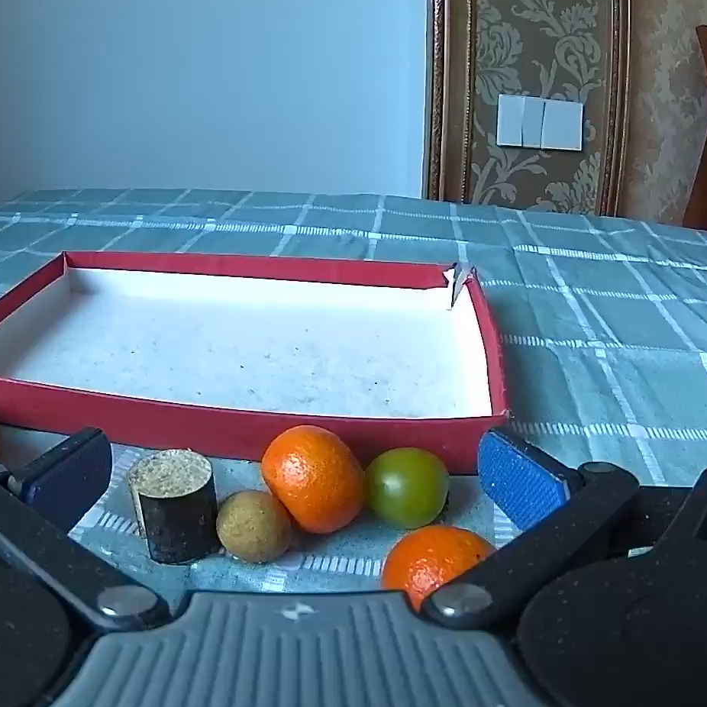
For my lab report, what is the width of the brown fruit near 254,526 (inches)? 1.2
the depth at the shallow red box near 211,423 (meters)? 0.255
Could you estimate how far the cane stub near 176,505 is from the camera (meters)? 0.199
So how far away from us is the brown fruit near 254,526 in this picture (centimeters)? 20.2
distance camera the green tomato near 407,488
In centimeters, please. 21.5
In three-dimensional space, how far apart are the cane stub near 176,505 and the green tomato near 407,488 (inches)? 3.5
